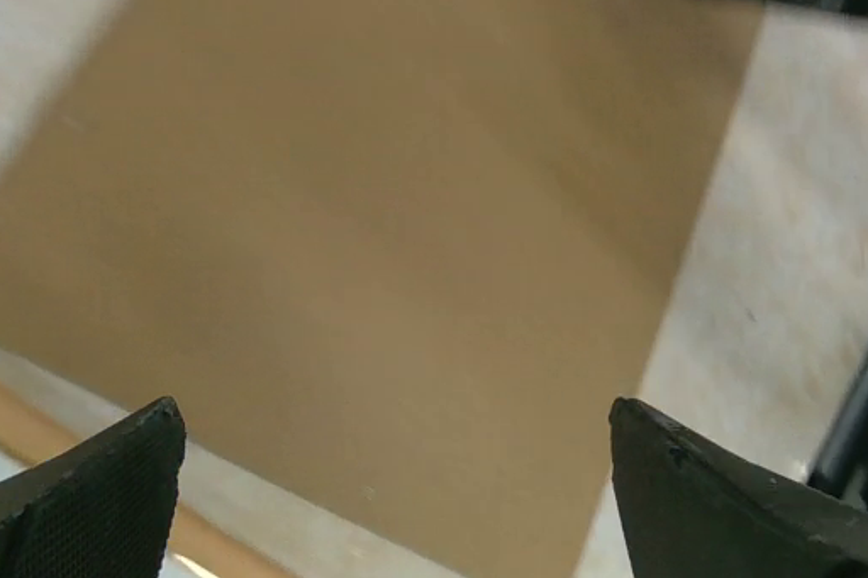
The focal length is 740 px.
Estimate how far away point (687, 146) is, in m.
0.418
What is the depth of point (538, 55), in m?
0.385
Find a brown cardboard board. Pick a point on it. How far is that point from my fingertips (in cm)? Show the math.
Where the fingertips would meet: at (397, 419), depth ≈ 14.9 cm
Brown cardboard board: at (333, 222), depth ≈ 32.6 cm
Forward = object depth − fingertip depth = 32.6 − 14.9 = 17.7 cm
Right of the fingertips ≈ -2.8 cm
Down from the fingertips ≈ -6.4 cm
Distance = √(forward² + right² + down²) = √(17.7² + (-2.8)² + (-6.4)²) = 19.0 cm
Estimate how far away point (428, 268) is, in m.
0.342
